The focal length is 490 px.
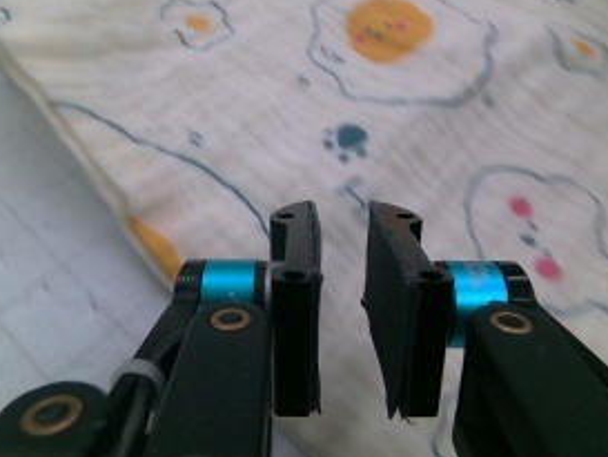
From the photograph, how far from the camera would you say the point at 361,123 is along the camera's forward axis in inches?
6.86

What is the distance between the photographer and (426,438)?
0.339ft

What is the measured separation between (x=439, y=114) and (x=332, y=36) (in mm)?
54

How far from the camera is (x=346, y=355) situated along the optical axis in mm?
122

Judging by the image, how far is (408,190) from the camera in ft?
0.53

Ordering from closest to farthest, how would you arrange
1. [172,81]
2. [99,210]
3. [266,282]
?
[266,282] < [99,210] < [172,81]

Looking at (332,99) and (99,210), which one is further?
(332,99)

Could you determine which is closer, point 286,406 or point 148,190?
point 286,406

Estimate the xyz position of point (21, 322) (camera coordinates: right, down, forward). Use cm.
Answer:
(-7.2, 2.4, 12.0)

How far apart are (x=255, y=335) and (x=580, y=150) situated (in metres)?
0.17

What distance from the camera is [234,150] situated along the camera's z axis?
15.5cm

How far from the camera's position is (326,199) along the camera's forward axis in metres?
0.15

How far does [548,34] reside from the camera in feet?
0.73

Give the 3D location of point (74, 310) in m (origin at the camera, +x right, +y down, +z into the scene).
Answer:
(-0.060, 0.021, 0.124)

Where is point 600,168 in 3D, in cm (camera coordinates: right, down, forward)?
(11.1, -2.3, 18.2)

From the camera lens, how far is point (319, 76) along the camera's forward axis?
0.18 metres

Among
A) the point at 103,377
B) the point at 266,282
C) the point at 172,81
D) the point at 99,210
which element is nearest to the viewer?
the point at 266,282

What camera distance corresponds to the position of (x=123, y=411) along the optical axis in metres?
0.06

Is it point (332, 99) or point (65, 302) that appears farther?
point (332, 99)

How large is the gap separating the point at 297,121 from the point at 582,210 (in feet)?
0.34

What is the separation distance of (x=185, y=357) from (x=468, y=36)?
201mm

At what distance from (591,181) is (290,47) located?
0.404 feet
